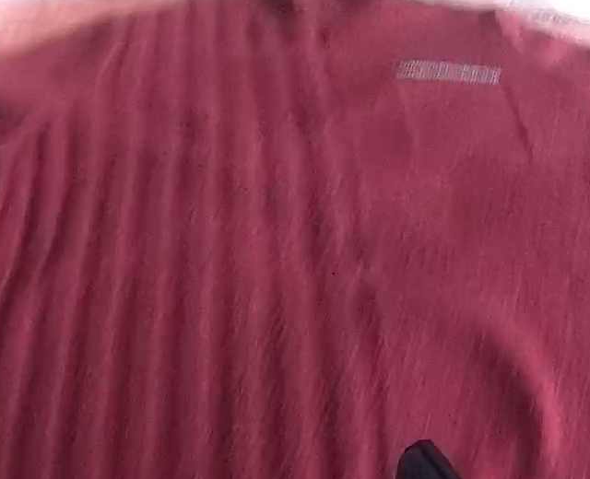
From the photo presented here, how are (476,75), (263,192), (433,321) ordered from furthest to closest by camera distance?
1. (476,75)
2. (263,192)
3. (433,321)

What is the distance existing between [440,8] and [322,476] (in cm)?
40.3

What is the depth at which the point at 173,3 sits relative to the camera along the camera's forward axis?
0.46 meters

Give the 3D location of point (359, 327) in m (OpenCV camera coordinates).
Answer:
(0.033, 0.043, 0.281)

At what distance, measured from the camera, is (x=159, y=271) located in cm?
29.1

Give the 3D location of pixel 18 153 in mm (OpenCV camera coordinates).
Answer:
(-175, -58, 331)

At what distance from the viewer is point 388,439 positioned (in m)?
0.25

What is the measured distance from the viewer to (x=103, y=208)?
31.3 cm

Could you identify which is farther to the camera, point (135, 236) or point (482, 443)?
point (135, 236)

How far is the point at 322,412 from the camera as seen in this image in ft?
0.83

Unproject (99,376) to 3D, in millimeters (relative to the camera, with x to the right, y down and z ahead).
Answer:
(-92, 66, 253)

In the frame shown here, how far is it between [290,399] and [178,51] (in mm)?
284

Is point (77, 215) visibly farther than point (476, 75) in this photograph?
No

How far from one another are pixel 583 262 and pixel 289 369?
19.5 cm

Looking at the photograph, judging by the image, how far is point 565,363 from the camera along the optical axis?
277 millimetres

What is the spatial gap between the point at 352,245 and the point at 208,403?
0.12m

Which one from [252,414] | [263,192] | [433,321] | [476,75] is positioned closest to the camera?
[252,414]

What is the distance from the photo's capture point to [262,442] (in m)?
0.24

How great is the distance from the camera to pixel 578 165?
364 millimetres

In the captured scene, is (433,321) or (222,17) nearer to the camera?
(433,321)

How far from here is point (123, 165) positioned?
1.091ft

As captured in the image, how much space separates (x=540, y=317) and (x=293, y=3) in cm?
31.6

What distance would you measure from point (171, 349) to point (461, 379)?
0.474 feet
